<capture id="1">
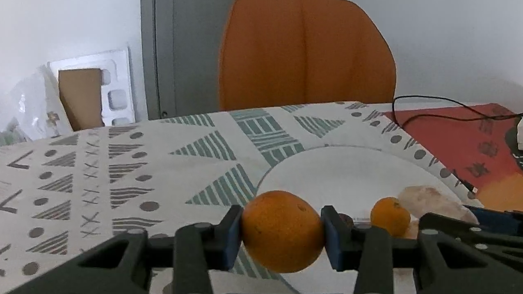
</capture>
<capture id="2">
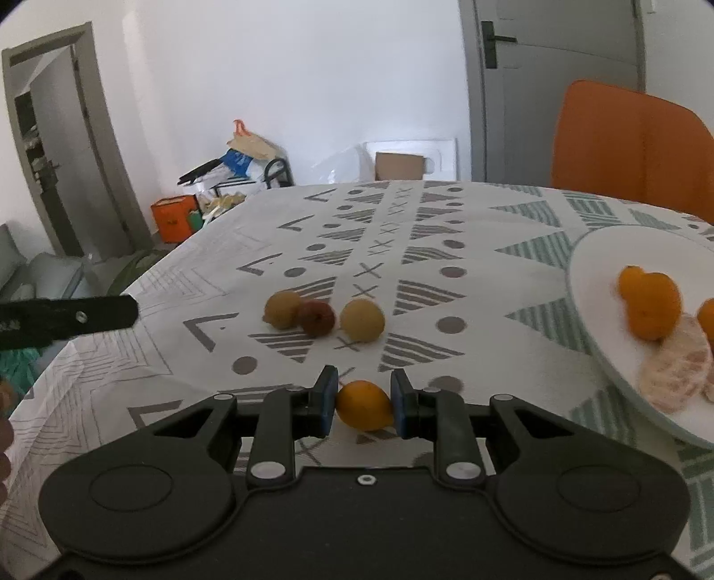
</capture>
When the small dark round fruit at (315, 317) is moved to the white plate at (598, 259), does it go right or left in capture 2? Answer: right
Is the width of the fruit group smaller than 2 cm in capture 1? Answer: Nope.
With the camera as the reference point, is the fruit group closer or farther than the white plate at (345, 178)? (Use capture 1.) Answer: closer
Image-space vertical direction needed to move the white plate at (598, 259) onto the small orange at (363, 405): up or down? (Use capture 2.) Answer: down
